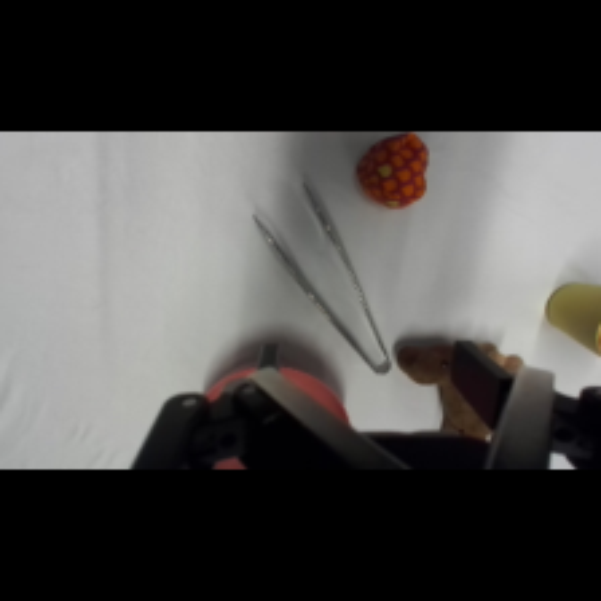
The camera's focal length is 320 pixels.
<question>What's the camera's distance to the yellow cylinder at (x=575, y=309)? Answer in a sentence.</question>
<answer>From the viewpoint of this photo, the yellow cylinder at (x=575, y=309) is 35 centimetres away.</answer>
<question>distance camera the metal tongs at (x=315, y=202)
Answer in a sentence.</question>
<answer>The metal tongs at (x=315, y=202) sit 35 centimetres from the camera.</answer>
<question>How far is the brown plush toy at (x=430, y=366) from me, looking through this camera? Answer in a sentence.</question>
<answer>The scene depth at the brown plush toy at (x=430, y=366) is 35 centimetres.</answer>
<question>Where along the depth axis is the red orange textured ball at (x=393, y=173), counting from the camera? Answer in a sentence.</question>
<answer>Measured from the camera, the red orange textured ball at (x=393, y=173) is 30 centimetres away.</answer>
